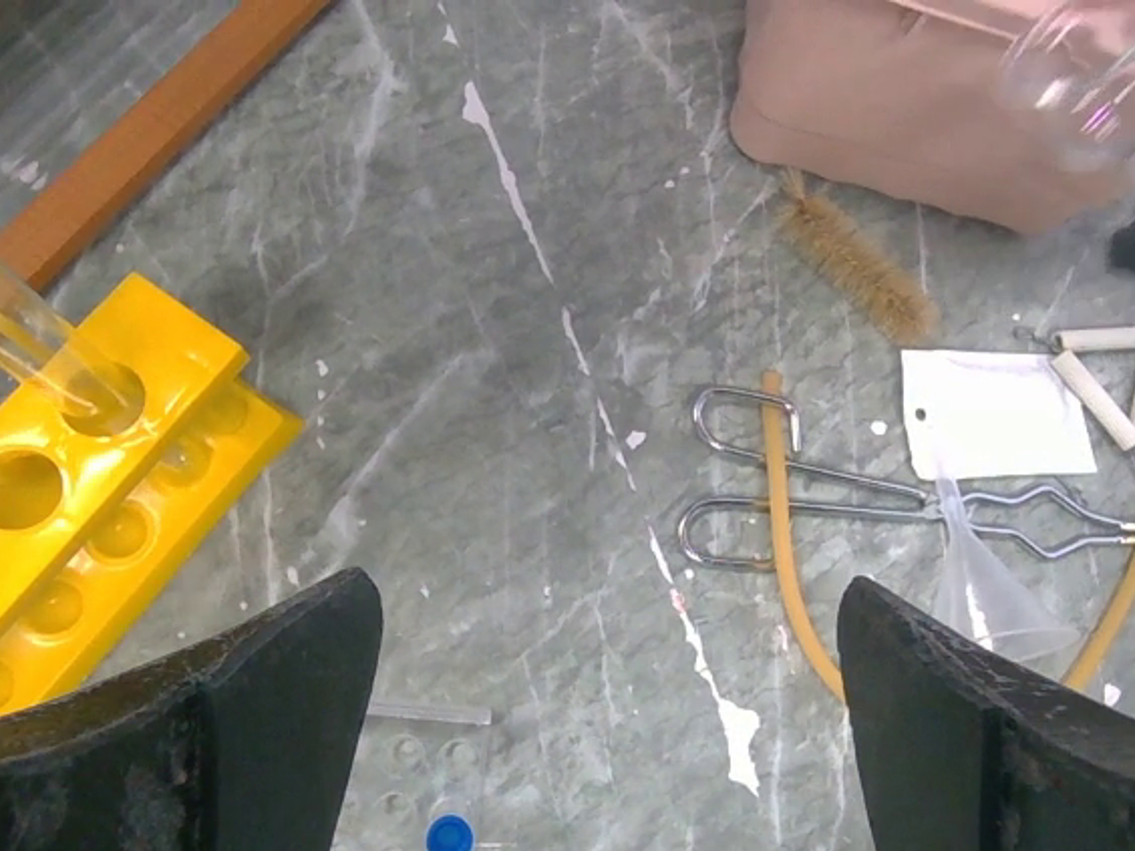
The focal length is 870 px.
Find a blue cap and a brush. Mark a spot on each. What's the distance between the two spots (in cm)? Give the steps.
Blue cap: at (451, 833), depth ~ 24.7 cm
Brush: at (824, 236), depth ~ 40.6 cm
Difference across the image ~ 25.7 cm
Depth difference = 40.6 - 24.7 = 15.9 cm
Distance = sqrt(difference across the image**2 + depth difference**2) = sqrt(25.7**2 + 15.9**2) = 30.2 cm
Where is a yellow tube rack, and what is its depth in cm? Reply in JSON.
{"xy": [1, 578], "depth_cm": 22.5}
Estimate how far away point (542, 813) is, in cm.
32.8
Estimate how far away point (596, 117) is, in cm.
39.3
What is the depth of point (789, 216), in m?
0.401
